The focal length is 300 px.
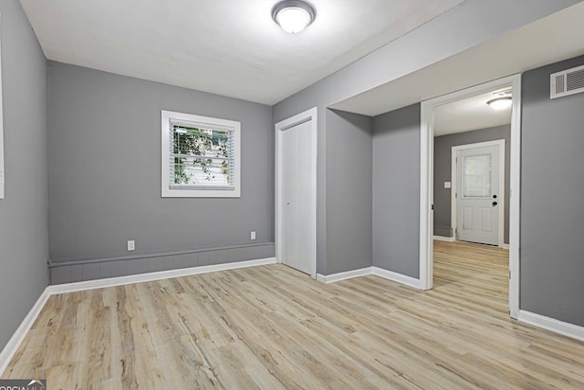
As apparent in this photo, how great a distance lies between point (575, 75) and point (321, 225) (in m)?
2.64

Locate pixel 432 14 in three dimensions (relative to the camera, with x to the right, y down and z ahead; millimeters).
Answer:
(1109, -1430, 2369)

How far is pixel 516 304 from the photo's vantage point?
2564 millimetres

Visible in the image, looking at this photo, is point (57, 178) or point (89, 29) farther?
point (57, 178)

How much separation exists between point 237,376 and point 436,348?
1.39 meters

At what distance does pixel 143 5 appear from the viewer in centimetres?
228

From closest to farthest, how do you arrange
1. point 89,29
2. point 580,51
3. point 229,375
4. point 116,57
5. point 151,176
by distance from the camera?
point 229,375, point 580,51, point 89,29, point 116,57, point 151,176

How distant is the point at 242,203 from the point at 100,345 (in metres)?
2.73

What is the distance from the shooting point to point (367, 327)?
7.92ft

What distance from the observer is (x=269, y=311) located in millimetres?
2735

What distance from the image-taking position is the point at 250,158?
15.2 ft

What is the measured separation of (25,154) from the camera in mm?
2360

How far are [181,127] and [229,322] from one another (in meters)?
2.78

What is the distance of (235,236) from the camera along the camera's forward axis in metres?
4.50

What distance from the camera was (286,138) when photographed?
4499 millimetres

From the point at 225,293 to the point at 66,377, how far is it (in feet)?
5.33

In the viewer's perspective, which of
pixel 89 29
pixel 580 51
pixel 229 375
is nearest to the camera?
pixel 229 375

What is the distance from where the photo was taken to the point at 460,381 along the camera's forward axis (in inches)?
67.6

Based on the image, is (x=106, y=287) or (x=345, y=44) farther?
(x=106, y=287)

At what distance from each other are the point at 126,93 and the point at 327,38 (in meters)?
2.59

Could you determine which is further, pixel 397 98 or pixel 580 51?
pixel 397 98

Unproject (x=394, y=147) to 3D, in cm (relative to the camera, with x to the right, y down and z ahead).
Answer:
(131, -61, 381)

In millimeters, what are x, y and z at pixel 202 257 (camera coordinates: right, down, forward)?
(-1238, 865, 4037)
